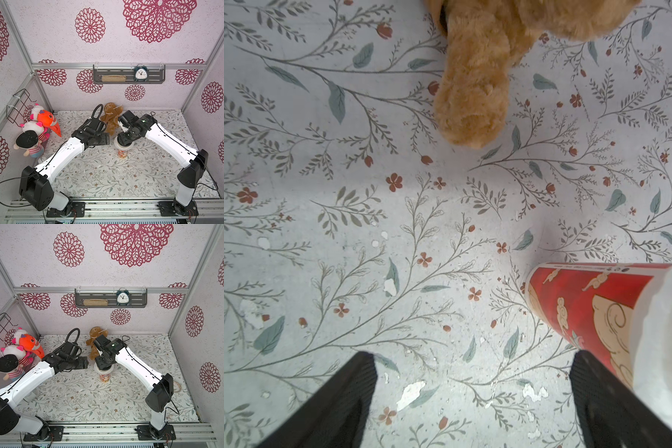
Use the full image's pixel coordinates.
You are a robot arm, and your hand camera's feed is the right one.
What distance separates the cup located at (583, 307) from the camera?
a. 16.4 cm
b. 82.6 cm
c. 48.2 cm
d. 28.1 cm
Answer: a.
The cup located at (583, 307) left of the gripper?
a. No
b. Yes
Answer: a.
